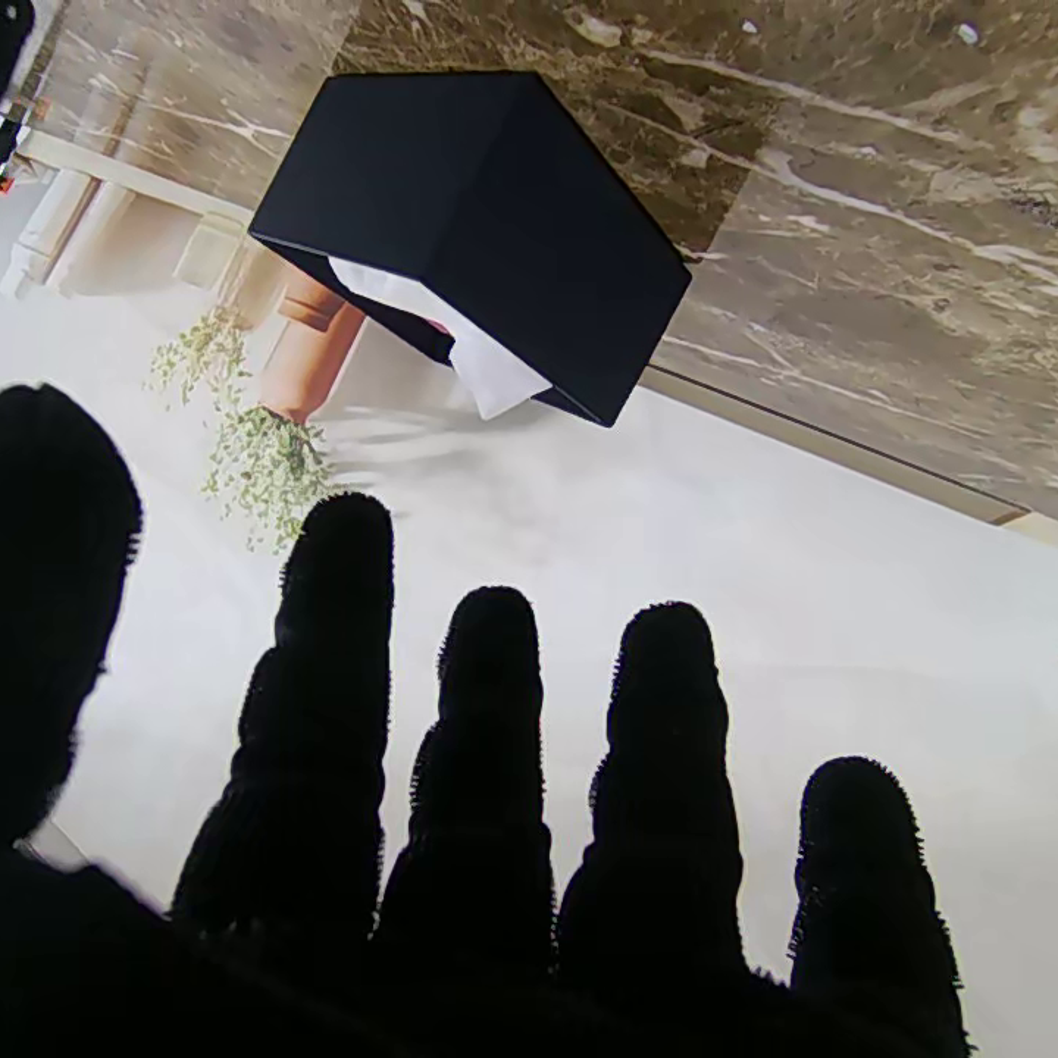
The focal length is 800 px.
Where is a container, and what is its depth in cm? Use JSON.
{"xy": [482, 221], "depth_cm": 26.2}
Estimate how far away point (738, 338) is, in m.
0.396
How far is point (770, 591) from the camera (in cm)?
55.5
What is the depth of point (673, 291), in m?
0.341
